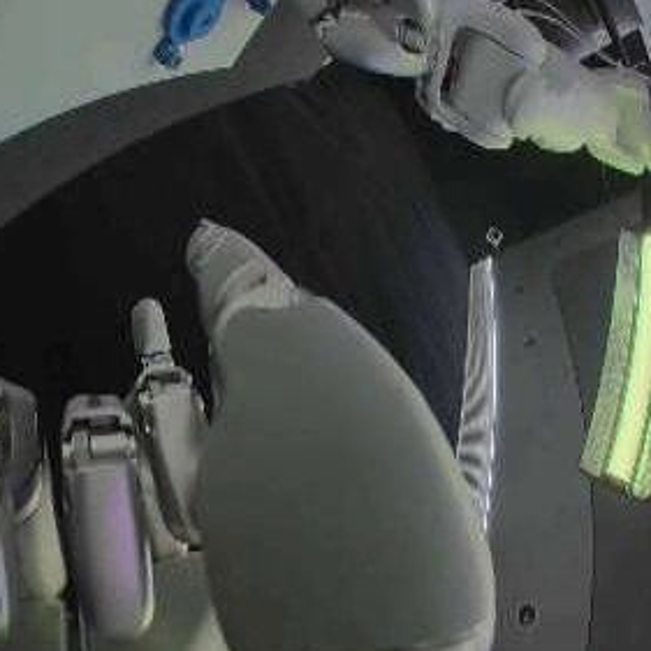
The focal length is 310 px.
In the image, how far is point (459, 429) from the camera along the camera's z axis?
189.4 cm

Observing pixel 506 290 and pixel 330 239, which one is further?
pixel 506 290

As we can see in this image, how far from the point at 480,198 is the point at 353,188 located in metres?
1.808

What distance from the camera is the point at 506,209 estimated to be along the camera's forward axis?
2.636 metres

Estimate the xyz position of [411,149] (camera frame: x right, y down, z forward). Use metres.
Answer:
(0.706, -1.084, 2.329)

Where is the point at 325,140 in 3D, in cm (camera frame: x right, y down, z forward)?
(2.7, -65.7, 132.9)

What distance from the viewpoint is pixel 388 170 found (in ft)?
6.014

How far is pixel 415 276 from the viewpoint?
1808mm

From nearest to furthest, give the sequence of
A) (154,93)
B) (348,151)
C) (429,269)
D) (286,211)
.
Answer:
(154,93)
(286,211)
(348,151)
(429,269)

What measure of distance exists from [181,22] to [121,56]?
5.5 cm

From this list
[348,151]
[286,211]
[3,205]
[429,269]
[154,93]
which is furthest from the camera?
[429,269]

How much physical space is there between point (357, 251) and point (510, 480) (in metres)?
1.269

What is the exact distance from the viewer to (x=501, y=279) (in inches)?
102.33

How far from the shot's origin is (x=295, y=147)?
44.58 inches

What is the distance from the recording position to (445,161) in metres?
2.540

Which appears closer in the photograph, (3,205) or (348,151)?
(3,205)

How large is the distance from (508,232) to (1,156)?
10.859 feet

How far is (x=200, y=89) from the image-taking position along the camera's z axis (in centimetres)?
36.2

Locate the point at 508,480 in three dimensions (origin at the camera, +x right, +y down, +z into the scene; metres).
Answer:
(1.035, 0.626, 1.517)

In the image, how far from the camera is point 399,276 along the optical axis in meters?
1.631

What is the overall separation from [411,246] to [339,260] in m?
0.788

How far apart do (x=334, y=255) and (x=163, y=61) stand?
1.004 metres

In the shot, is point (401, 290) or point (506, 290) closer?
point (401, 290)
